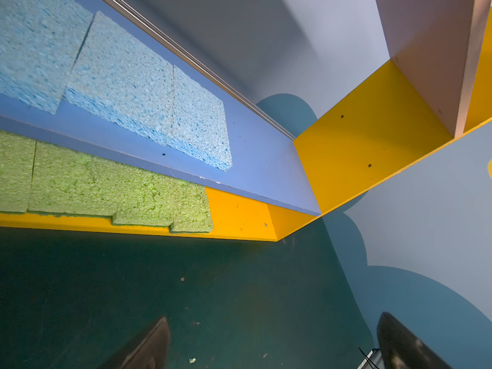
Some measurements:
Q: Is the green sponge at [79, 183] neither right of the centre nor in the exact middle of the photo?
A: Yes
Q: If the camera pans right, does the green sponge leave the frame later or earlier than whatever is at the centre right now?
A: Earlier
